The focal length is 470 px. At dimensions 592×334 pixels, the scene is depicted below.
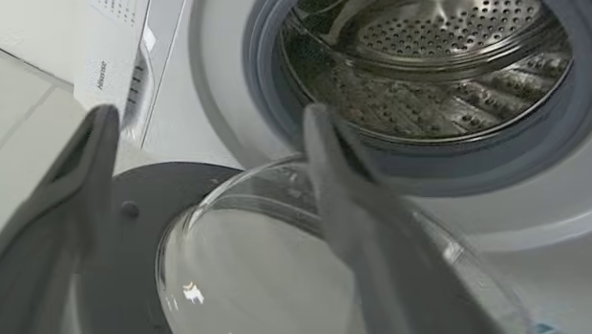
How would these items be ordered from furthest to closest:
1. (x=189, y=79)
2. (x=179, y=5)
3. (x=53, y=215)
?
(x=189, y=79), (x=179, y=5), (x=53, y=215)

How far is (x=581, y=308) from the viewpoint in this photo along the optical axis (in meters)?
0.697

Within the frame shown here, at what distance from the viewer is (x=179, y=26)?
499 millimetres

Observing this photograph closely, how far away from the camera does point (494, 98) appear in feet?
1.791

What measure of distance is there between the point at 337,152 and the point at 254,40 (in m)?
0.441

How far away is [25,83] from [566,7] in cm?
126.6

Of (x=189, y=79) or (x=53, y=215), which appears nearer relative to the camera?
(x=53, y=215)

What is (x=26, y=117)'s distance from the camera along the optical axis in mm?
1204

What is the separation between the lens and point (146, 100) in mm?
605

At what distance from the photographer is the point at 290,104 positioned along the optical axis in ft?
1.953

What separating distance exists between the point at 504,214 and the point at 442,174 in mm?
84

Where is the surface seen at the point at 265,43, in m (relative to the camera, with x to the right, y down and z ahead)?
(-0.032, -0.136, 0.511)

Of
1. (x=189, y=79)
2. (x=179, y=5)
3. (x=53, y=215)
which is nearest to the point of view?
(x=53, y=215)

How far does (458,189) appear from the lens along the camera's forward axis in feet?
2.009

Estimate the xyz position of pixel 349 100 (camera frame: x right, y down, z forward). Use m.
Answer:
(0.066, -0.085, 0.606)

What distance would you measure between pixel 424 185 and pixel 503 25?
0.212 m

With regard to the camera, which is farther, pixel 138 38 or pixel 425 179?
pixel 425 179

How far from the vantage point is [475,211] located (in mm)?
632

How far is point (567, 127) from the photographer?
1.665ft

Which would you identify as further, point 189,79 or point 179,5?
point 189,79

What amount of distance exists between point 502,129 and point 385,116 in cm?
12.4

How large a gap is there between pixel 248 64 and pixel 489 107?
26.7cm

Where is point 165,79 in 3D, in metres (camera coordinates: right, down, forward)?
(-0.162, -0.108, 0.566)
